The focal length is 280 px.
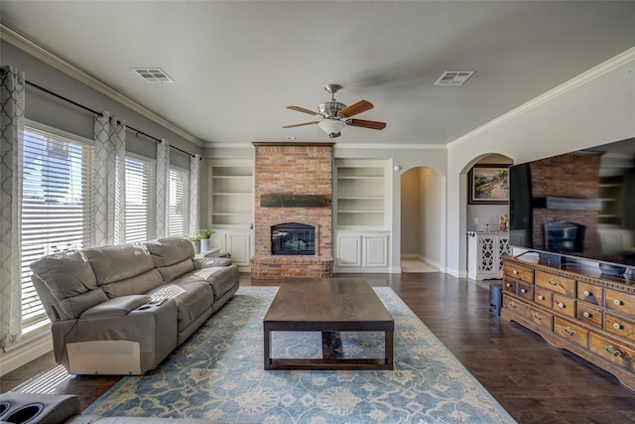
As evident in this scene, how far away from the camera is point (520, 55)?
2533 millimetres

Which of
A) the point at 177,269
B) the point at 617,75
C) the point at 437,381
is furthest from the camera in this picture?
the point at 177,269

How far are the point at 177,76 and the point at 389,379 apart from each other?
11.8 feet

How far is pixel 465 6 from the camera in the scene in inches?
76.4

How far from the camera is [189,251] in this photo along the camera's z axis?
4199 millimetres

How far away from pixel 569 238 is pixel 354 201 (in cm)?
433

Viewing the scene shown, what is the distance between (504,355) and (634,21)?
2858 mm

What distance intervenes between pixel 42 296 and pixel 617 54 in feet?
17.4

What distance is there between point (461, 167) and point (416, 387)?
178 inches

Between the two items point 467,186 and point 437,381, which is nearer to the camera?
point 437,381

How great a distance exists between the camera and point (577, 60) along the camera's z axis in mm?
2598

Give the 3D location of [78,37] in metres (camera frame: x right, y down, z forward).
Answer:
(-2.02, -1.48, 2.37)

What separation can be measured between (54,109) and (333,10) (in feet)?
9.50

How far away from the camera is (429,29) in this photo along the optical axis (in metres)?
2.19

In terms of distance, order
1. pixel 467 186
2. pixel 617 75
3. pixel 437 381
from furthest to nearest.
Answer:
pixel 467 186
pixel 617 75
pixel 437 381

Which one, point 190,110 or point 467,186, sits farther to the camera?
point 467,186

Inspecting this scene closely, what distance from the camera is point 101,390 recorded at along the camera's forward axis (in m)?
2.08

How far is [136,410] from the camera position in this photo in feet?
6.12

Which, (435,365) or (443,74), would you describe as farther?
(443,74)

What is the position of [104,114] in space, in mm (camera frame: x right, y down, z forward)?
(-2503, -1143, 3291)

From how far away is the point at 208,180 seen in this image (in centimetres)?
634

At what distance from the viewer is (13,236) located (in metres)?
2.30

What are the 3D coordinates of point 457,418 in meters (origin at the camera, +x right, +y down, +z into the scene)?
(0.91, 1.33, 1.81)
